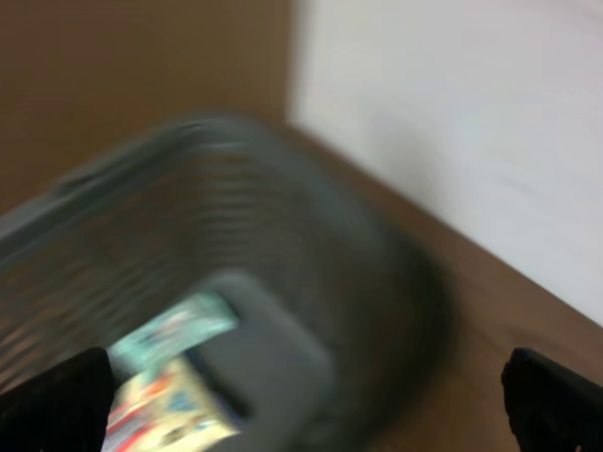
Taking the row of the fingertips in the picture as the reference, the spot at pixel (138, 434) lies below it.
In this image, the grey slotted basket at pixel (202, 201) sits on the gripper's left.
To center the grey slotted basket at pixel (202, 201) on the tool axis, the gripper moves 4 inches to the left and 4 inches down.
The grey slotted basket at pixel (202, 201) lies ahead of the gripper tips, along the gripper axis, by 14 inches.
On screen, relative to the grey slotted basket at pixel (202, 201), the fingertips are lower.
